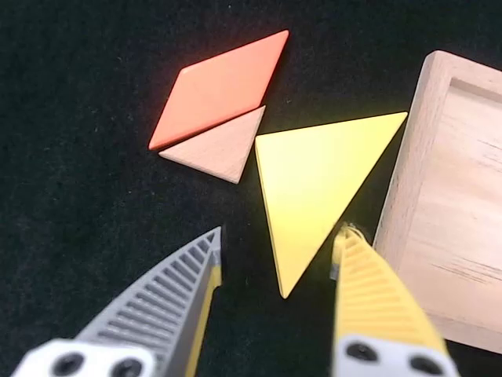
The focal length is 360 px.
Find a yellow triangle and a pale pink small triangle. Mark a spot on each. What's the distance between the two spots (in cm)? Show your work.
Yellow triangle: pixel (314, 168), depth ≈ 14.8 cm
Pale pink small triangle: pixel (216, 152), depth ≈ 14.4 cm
Difference in the image plane ≈ 4.1 cm
Depth difference = 14.8 − 14.4 = 0.4 cm
Total distance = √(difference in the image plane² + depth difference²) = √(4.1² + 0.4²) = 4.1 cm
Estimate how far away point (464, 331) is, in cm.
15.5
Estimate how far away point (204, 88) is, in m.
0.143
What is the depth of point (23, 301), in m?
0.144
